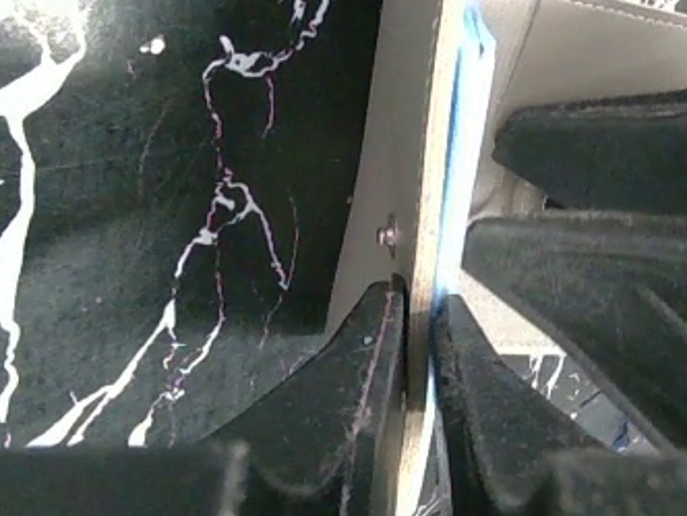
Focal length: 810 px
What depth would a depth sensor at the camera report for pixel (x=199, y=220)?
Answer: It's 17.2 centimeters away.
How far back from the lens is pixel (x=410, y=214)?
Answer: 13.4 centimeters, roughly.
How far from the camera would you say pixel (x=396, y=98) is?
Answer: 14.6 centimeters from the camera.
Checking: how far is pixel (x=116, y=15) from my camera right now?
Answer: Roughly 13.7 centimeters.
Work out which of pixel (x=466, y=442) and pixel (x=561, y=316) is closer to the camera.
Answer: Closer: pixel (x=466, y=442)
At what distance from the camera does pixel (x=147, y=432) appear?
Answer: Looks like 19.3 centimeters.
Pixel (x=116, y=15) from pixel (x=147, y=432), distance?
Answer: Somewhere around 9.8 centimeters.
